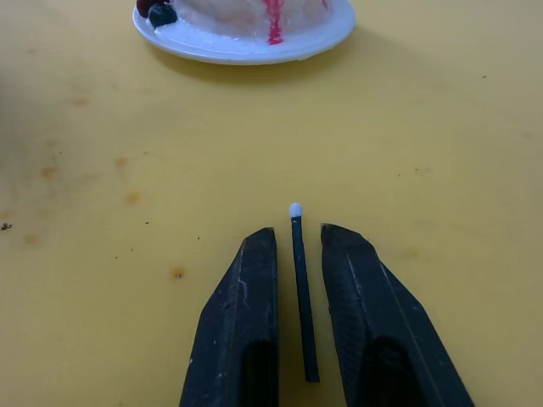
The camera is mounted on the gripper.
Depth to the point at column 282, row 180, please. Report lengths in centimetres.
12
Compute the depth of the point at column 61, row 373 in camera coordinates. Report lengths in centimetres.
8
Could you estimate how far the point at column 112, row 381 is from the camera? Report lengths in centimetres.
8
Compare the point at column 313, row 366 with the point at column 143, row 185: which one is closer to the camera?
point at column 313, row 366
Give me the depth of the point at column 421, row 241. Report lengths in centimetres.
10
